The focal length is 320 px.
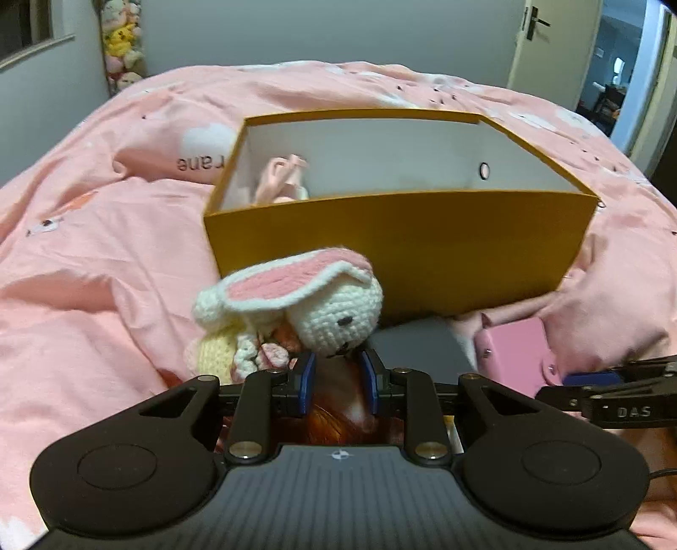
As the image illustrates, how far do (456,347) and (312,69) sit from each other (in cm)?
74.1

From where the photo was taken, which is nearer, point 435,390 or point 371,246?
point 435,390

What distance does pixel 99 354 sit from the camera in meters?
0.135

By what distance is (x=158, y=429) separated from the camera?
0.060 metres

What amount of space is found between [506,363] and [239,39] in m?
2.043

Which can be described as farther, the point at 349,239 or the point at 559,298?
the point at 559,298

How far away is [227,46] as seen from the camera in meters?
1.413

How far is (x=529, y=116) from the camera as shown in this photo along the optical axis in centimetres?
71.8

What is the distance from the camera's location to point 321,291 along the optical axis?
130 millimetres

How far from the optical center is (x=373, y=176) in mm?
385

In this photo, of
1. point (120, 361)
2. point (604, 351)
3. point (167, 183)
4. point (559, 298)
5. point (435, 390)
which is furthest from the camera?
point (167, 183)

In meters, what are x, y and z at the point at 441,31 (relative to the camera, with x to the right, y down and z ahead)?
(0.622, -1.530, 1.392)

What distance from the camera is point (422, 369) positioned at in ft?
0.691

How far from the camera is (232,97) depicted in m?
0.390

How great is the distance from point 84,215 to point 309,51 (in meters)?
1.845

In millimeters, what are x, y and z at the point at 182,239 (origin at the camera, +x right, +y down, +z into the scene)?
(-147, -40, 267)

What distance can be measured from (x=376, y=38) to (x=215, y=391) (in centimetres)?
203.8

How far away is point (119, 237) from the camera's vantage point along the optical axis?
21.4 cm

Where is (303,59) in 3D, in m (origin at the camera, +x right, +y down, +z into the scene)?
(-0.217, -1.335, 1.537)

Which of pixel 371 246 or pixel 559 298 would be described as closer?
pixel 371 246

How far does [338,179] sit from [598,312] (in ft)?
1.057

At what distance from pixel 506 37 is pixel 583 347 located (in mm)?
2172

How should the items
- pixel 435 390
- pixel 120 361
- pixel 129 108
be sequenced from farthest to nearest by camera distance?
pixel 129 108, pixel 120 361, pixel 435 390
